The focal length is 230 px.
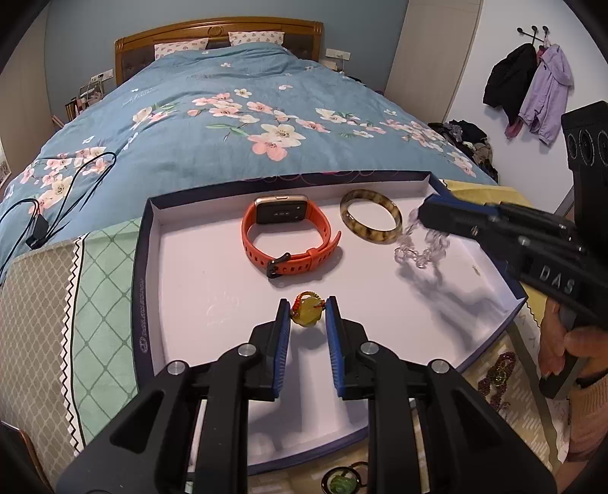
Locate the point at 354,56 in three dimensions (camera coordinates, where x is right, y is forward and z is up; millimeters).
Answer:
(476, 1713, 1854)

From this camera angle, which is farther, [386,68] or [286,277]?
[386,68]

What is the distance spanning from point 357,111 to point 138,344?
0.895 meters

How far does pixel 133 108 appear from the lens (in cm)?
52.1

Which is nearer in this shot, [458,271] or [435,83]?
[458,271]

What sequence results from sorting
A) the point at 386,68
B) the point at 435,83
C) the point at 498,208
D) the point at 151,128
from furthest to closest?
the point at 386,68
the point at 435,83
the point at 151,128
the point at 498,208

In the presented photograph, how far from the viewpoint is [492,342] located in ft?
0.377

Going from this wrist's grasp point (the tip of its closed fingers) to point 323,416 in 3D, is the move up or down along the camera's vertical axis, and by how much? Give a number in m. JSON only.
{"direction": "down", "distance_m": 0.062}

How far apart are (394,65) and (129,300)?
2765 millimetres

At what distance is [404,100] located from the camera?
1.870m

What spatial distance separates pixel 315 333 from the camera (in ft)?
0.456

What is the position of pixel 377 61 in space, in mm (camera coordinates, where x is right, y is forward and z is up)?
(734, 1789, 1902)

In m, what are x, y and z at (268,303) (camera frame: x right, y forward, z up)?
(-0.024, 0.147, -0.038)

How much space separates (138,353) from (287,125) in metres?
0.509

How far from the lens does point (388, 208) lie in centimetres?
22.5

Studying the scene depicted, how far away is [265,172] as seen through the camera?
35.4 cm

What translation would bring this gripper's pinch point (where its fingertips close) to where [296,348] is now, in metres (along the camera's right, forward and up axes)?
(-0.006, 0.000, -0.027)

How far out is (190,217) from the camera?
6.82 inches

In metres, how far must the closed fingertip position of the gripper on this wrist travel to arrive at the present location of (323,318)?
0.022

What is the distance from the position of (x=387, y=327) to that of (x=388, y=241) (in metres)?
0.081

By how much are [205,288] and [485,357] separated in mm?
227

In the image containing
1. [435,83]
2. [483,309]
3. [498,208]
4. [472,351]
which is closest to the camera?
[498,208]

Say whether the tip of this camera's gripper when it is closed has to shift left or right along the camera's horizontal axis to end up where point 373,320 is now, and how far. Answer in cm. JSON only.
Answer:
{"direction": "right", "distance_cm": 4.6}

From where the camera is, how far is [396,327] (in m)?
0.148

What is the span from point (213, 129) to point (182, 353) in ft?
1.306

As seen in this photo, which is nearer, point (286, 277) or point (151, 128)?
point (286, 277)

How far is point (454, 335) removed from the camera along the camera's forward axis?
14.8 cm
